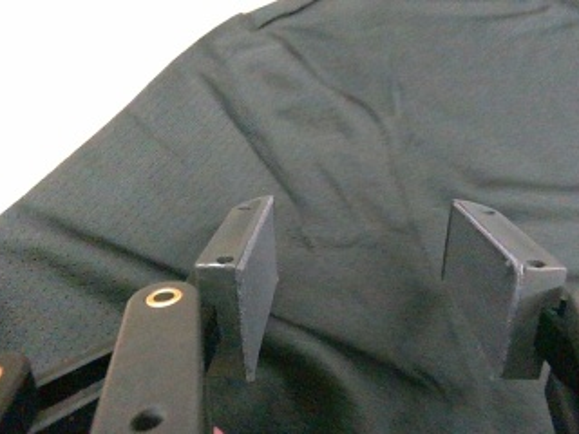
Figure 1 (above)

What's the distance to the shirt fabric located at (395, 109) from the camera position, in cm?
15.1
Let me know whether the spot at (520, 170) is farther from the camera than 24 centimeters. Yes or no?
no
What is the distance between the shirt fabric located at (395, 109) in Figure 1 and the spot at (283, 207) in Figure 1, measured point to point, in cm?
6.3
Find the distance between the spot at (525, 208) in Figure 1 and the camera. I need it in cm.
12.9
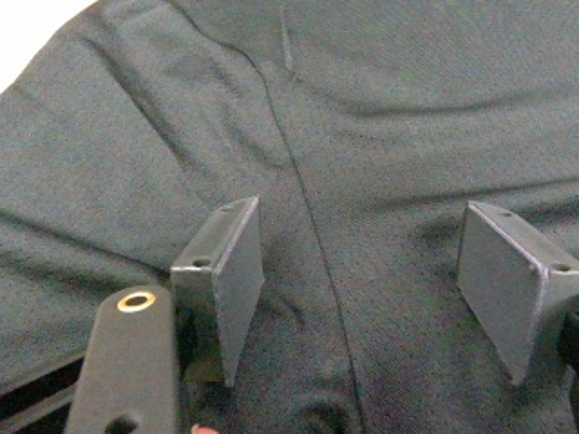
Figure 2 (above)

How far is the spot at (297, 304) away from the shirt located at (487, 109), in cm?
9.4
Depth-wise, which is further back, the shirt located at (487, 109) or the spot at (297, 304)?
shirt located at (487, 109)
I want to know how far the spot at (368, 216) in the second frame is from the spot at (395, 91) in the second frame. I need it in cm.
5.3
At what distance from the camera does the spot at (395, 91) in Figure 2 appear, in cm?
13.9
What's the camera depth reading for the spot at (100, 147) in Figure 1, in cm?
14.0
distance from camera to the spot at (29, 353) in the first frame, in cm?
10.3
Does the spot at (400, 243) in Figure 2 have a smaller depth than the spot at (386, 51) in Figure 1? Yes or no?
yes
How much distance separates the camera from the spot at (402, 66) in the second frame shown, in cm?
14.5
